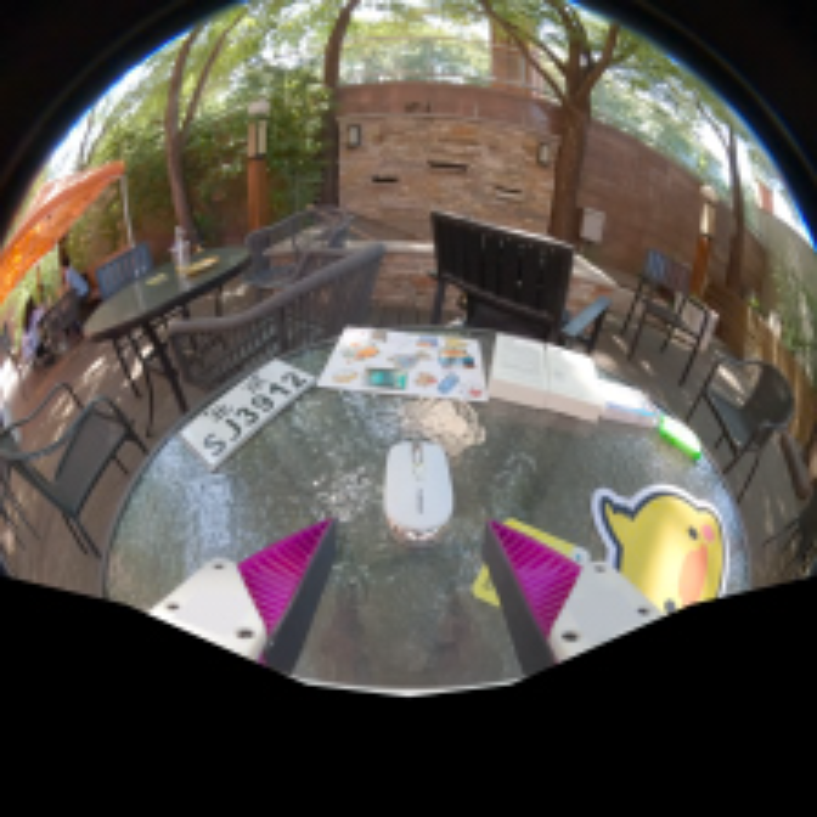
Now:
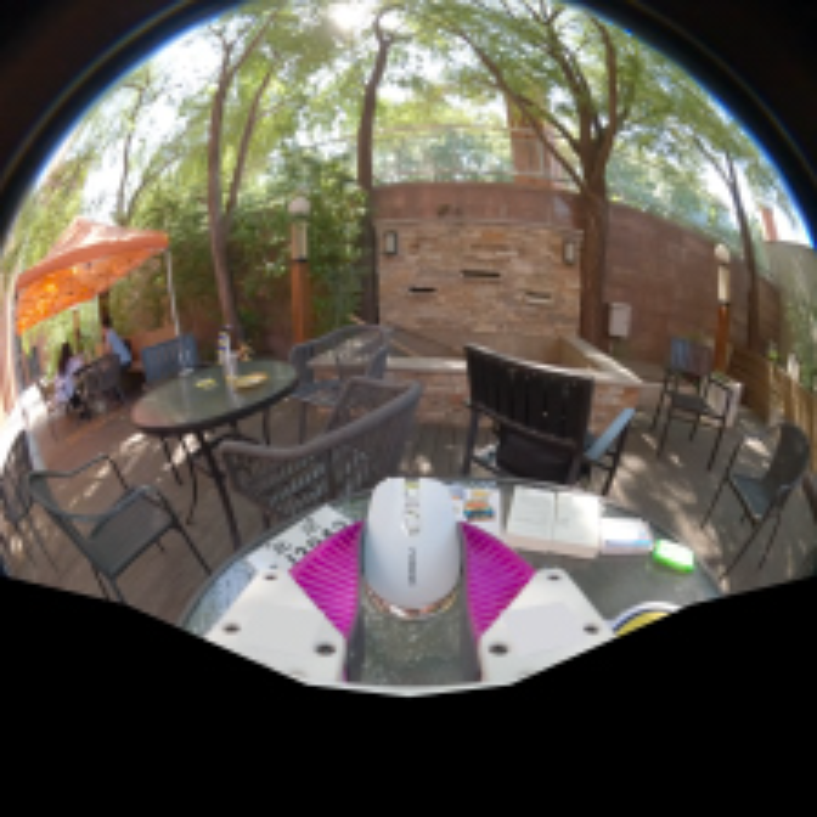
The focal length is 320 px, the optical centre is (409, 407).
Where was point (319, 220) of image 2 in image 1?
[279, 119]
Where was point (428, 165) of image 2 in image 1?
[399, 72]
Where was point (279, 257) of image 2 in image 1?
[235, 158]
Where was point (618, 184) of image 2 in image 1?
[603, 110]
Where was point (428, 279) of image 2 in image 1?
[392, 169]
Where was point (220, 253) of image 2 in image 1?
[176, 165]
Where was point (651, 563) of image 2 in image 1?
[656, 439]
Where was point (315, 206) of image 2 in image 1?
[275, 106]
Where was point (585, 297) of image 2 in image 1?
[558, 197]
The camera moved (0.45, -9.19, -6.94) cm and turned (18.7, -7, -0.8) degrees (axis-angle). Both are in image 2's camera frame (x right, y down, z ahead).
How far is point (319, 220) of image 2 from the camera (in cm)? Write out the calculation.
In image 1: (279, 119)
Lens distortion: too large to triangulate
Depth ≈ 303.6 cm
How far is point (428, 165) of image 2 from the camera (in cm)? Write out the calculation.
In image 1: (399, 72)
Lens distortion: too large to triangulate
Depth ≈ 333.0 cm
